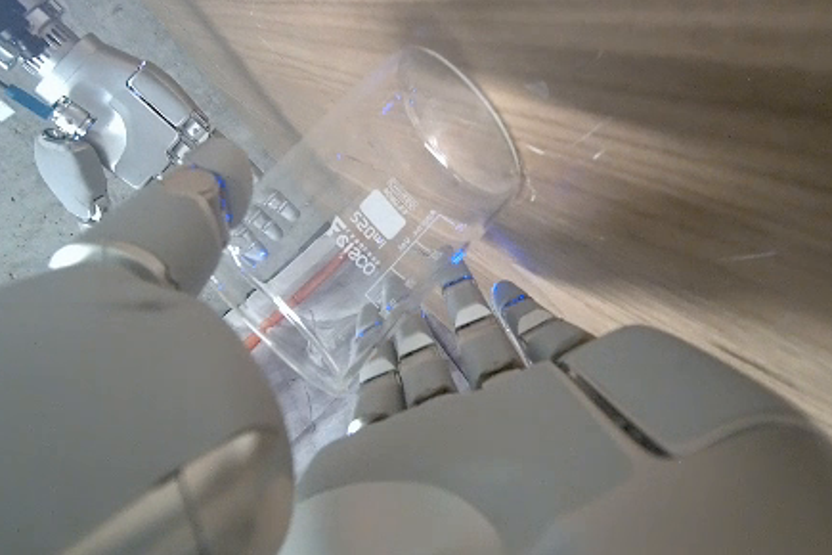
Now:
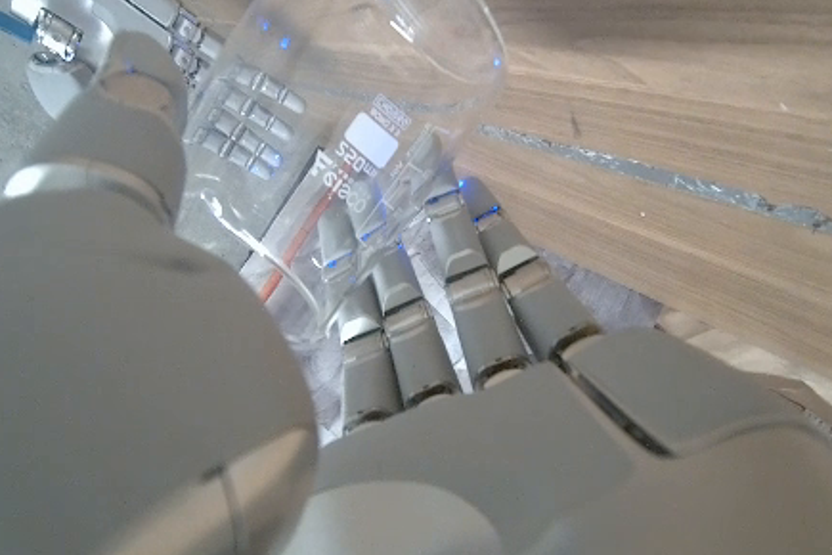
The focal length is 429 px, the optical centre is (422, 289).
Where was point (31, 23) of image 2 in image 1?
[50, 105]
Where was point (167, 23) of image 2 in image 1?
[177, 123]
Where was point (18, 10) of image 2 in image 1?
[41, 93]
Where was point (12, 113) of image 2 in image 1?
hidden
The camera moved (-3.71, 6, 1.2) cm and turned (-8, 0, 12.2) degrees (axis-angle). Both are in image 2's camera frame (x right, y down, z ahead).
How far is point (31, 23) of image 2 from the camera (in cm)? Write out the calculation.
In image 1: (50, 105)
Lens distortion: small, but non-square pixels can throw off triangulation
Depth by eye ~ 29.7 cm
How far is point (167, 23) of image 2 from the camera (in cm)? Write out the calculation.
In image 1: (177, 123)
Lens distortion: small, but non-square pixels can throw off triangulation
Depth by eye ~ 33.1 cm
